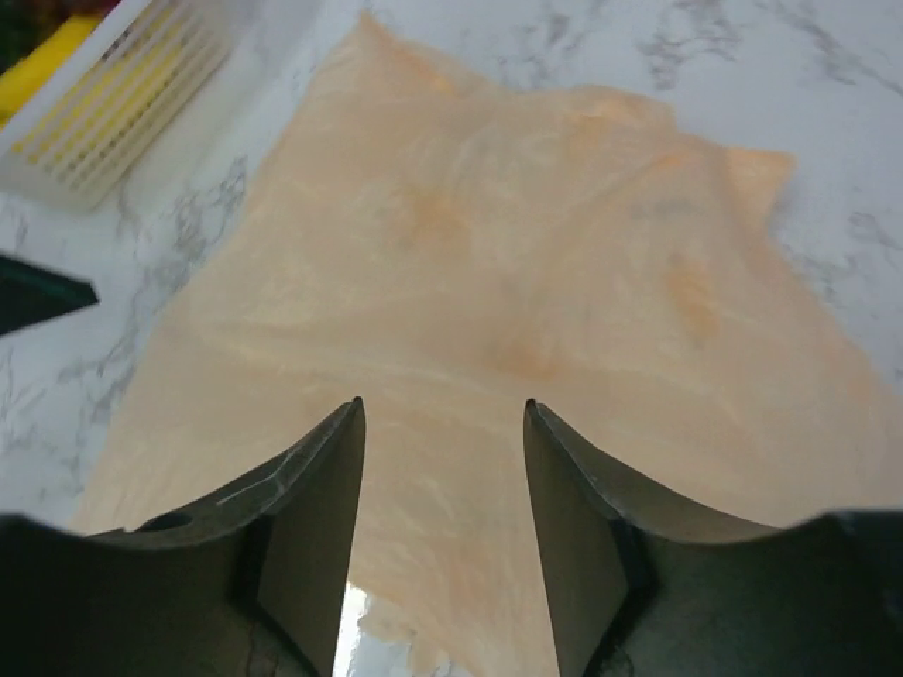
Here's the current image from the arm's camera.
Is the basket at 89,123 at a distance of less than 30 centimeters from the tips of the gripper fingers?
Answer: Nope
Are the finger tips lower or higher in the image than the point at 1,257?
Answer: Lower
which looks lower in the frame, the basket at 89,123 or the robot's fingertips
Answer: The robot's fingertips
